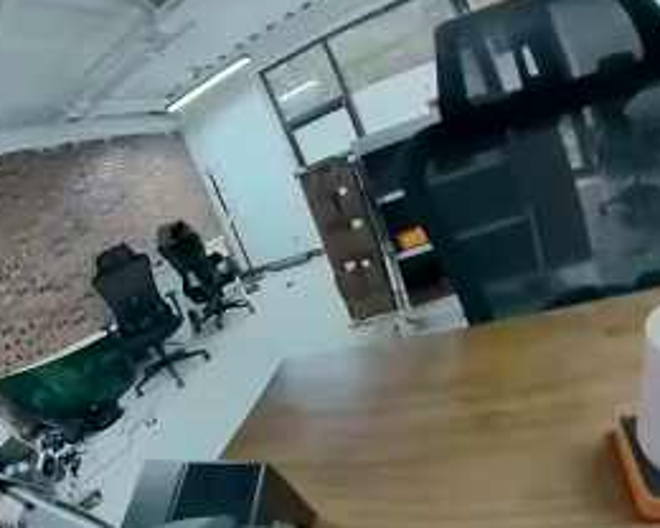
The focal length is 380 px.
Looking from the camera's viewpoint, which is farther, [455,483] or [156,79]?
[156,79]

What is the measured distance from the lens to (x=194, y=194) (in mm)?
4826

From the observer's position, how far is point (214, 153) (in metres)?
4.674

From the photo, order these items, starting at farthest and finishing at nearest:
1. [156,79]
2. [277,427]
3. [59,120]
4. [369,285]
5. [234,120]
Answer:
[234,120] → [156,79] → [59,120] → [369,285] → [277,427]

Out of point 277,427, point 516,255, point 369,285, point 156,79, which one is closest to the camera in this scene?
point 277,427

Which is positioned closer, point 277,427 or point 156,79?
point 277,427

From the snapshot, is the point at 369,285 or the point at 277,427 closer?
the point at 277,427

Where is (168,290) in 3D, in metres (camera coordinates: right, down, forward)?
(-1.512, 0.226, 3.404)

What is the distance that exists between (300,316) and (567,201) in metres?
2.531

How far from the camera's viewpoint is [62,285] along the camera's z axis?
2.783 meters

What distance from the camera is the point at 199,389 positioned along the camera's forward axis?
219.1cm

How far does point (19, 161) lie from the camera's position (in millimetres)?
2692

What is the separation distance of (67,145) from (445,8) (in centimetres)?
396.9

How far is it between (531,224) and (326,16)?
408.3cm

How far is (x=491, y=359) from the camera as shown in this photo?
0.413 meters

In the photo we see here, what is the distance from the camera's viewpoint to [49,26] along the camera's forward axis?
6.772 feet

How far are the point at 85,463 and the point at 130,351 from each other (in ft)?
3.209

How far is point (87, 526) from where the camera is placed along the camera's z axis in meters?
0.189

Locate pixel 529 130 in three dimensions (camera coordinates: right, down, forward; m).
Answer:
(0.280, -0.188, 0.532)

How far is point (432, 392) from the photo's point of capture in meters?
0.387

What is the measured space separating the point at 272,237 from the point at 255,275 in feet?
1.766

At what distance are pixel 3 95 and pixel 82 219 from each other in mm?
1326

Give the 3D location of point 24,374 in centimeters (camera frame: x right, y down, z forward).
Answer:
(-203.1, 69.4, 196.1)
